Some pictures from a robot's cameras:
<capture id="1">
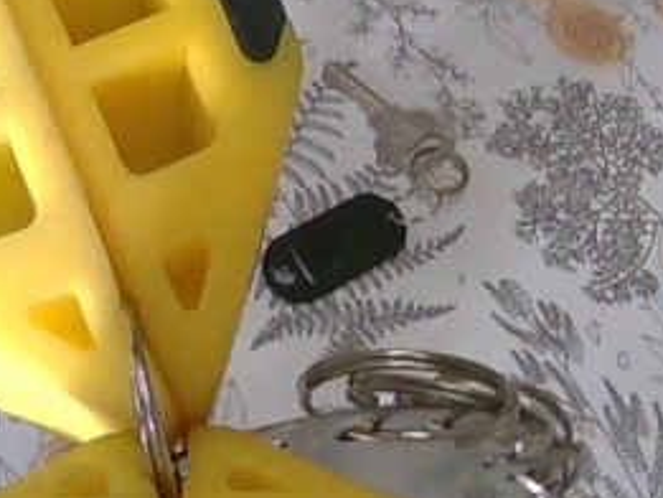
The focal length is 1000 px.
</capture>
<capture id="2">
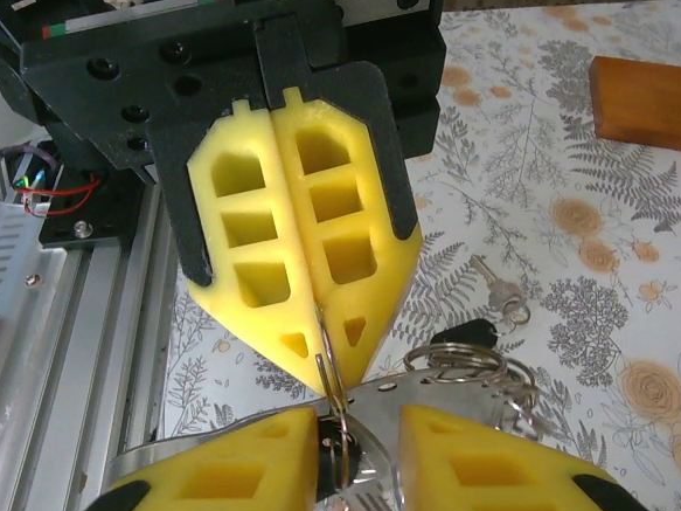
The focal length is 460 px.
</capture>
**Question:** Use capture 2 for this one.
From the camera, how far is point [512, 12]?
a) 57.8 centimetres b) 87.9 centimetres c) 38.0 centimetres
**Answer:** a

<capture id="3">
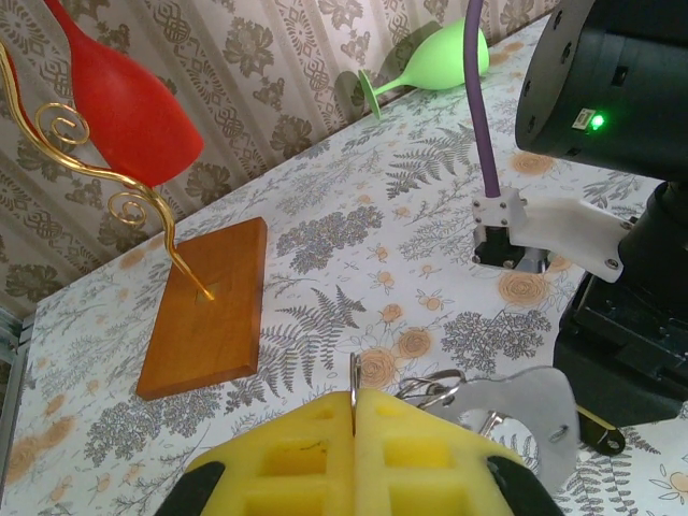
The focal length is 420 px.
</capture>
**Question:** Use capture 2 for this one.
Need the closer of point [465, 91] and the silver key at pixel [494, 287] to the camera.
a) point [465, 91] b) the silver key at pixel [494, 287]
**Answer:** b

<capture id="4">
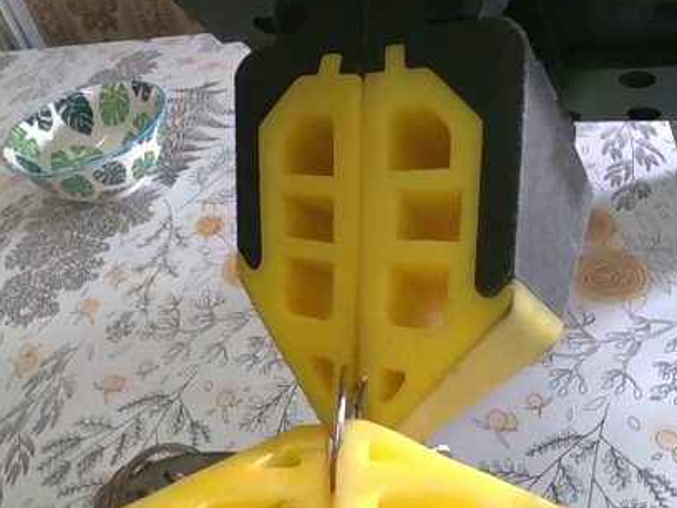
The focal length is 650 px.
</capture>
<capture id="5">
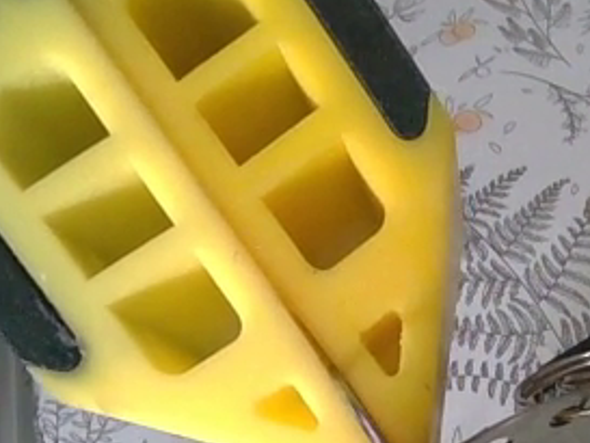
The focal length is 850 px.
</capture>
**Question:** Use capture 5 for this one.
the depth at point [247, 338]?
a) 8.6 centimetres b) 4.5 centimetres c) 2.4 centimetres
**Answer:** a

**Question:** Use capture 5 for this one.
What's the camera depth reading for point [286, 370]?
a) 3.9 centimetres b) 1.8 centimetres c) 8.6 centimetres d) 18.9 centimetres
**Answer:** c

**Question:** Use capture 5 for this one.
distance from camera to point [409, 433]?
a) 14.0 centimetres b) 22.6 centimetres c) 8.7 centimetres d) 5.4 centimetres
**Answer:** c

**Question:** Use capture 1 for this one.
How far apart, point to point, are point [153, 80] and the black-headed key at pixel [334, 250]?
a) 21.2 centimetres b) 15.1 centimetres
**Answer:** a

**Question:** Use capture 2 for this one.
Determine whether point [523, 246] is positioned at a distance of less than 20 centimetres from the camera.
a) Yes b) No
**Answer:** b

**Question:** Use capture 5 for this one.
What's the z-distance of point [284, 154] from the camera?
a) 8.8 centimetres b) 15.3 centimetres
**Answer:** a

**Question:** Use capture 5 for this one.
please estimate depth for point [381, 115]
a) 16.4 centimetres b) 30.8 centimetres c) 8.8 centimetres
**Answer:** c

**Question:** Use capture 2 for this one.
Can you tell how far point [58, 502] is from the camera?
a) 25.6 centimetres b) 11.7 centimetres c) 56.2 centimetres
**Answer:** a

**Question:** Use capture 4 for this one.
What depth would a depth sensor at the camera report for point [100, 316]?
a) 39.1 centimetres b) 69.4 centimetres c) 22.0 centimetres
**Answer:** a

